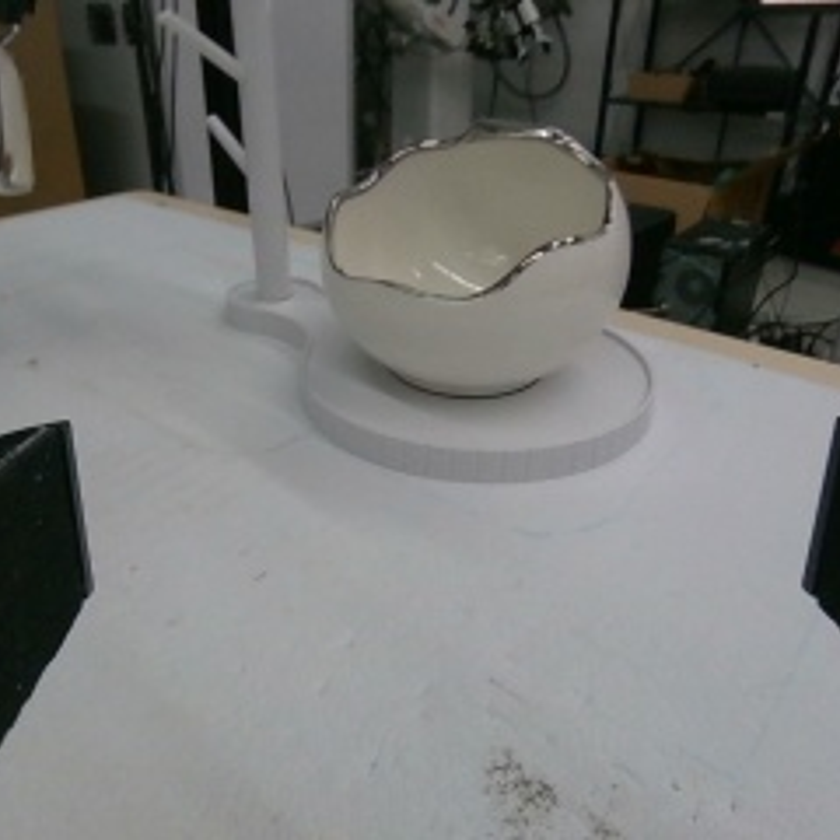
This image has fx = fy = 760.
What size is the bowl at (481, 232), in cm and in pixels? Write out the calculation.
Physical span ≈ 12.5 cm
Edge pixels: (323, 260), (628, 260)
Span in pixels = 628 − 323 = 305 px
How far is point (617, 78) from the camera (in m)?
3.059
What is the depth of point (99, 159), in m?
2.573
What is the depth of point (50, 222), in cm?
67.1
